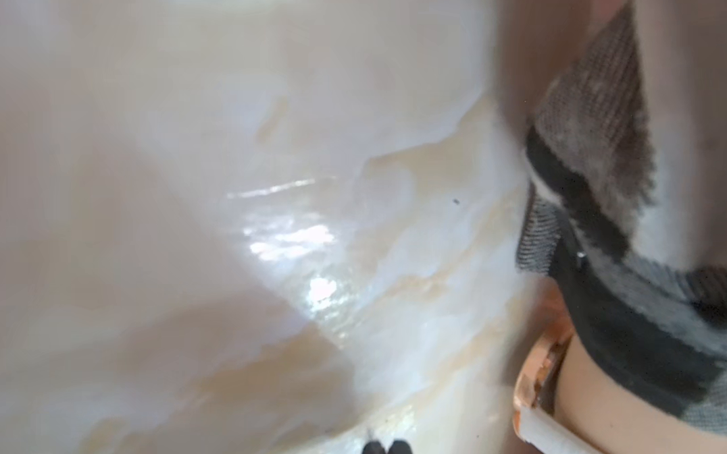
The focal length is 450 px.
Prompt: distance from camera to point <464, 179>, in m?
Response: 0.084 meters.

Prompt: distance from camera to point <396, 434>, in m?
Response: 0.112 meters.

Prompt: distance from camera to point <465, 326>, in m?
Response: 0.106 meters.

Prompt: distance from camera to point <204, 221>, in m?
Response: 0.064 meters.

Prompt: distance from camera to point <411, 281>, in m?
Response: 0.090 meters.

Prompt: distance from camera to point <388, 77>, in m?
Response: 0.066 meters.

